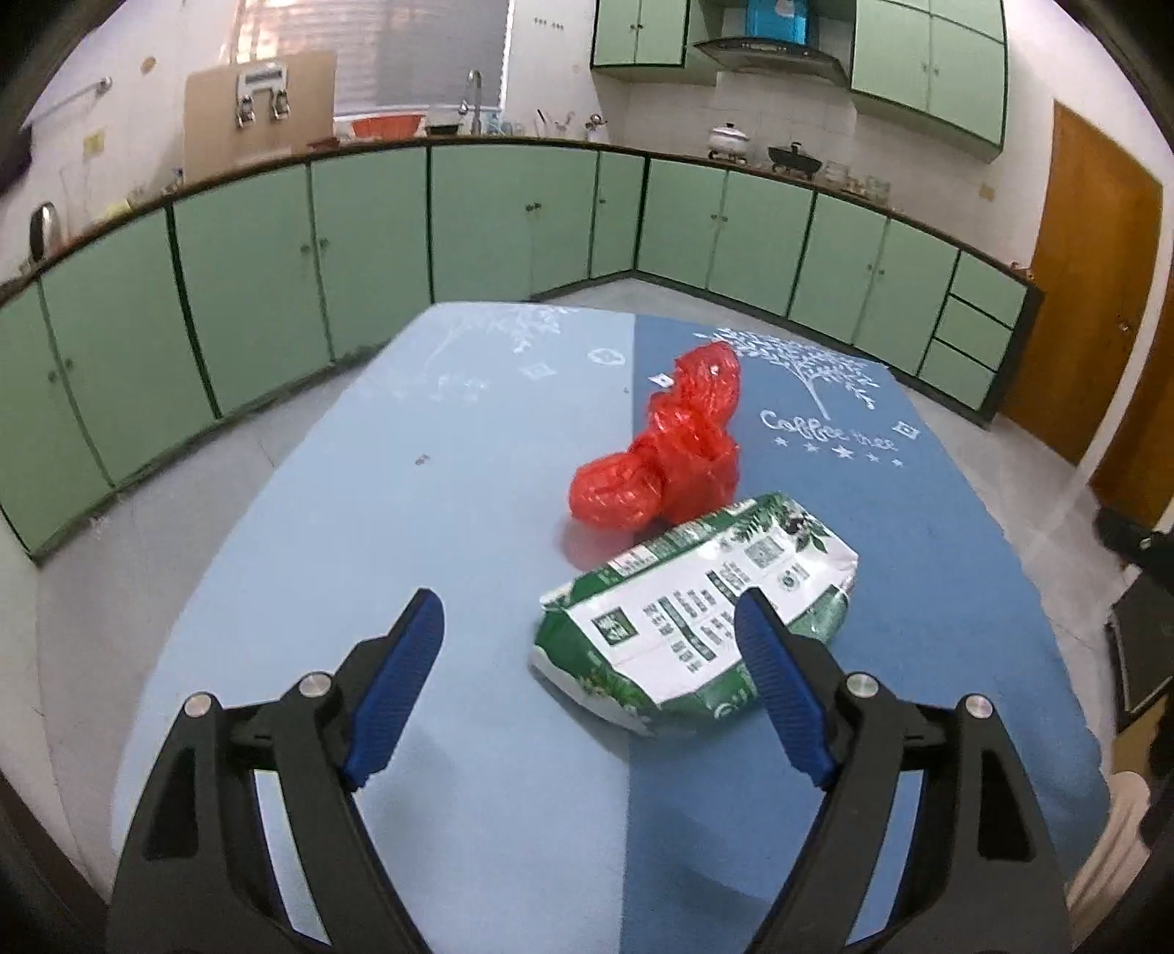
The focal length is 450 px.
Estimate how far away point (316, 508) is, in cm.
22.9
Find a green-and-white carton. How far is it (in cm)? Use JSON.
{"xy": [637, 641], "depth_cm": 16.5}
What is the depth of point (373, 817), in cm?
11.5
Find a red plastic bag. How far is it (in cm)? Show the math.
Position in the image: (679, 472)
Endpoints: (647, 427), (730, 501)
Size in the image = √((730 - 647)² + (501 - 427)²) = 111 px
Actual size ≈ 5.6 cm
Distance from the camera = focal length · actual size / size in the image = 450 · 5.6 / 111 = 22.7 cm
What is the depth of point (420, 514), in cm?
23.4
